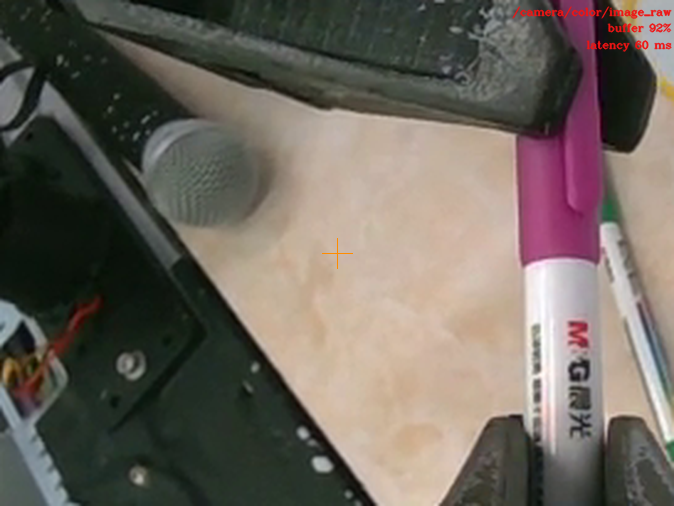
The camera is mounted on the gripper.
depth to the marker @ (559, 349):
14 cm.
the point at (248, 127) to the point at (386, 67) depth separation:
41 cm.
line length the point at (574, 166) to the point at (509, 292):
31 cm.
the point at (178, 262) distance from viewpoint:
56 cm.
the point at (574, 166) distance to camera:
14 cm.
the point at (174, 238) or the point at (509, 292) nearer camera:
The point at (509, 292).
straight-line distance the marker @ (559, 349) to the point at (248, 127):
44 cm.
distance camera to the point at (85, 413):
56 cm.
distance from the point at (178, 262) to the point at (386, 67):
42 cm.
